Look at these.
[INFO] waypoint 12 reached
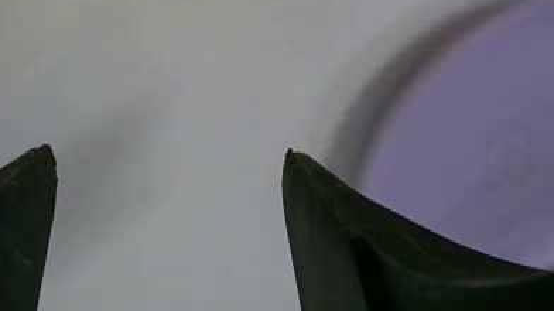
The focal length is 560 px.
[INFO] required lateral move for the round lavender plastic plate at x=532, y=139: right
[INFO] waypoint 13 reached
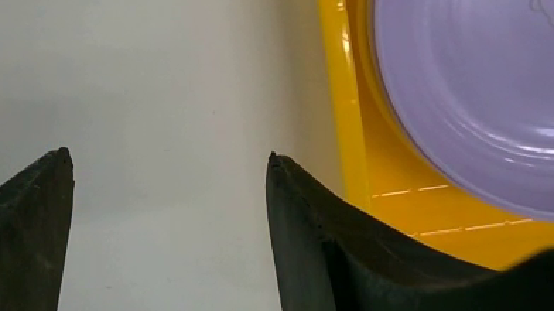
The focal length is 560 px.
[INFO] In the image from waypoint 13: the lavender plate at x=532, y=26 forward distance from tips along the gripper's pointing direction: 10 cm
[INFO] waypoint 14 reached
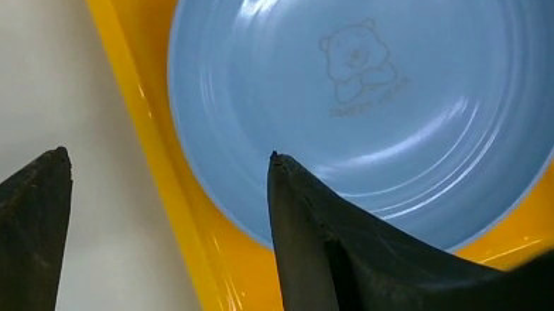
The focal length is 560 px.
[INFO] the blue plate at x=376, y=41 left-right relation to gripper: right
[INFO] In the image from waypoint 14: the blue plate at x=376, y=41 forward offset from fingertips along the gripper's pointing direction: 12 cm
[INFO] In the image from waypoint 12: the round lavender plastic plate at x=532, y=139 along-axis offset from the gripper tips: 9 cm
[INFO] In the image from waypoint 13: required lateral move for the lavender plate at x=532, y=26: right
